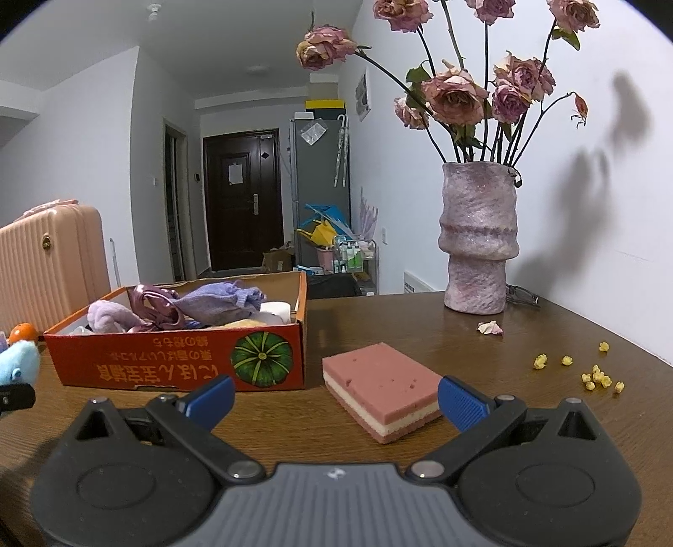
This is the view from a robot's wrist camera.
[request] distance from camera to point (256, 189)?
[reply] ~4344 mm
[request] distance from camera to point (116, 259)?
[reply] ~2290 mm
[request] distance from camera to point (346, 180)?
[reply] ~2825 mm
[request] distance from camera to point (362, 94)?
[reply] ~1840 mm
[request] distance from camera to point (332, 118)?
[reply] ~2648 mm
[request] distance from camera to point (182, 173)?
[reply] ~3429 mm
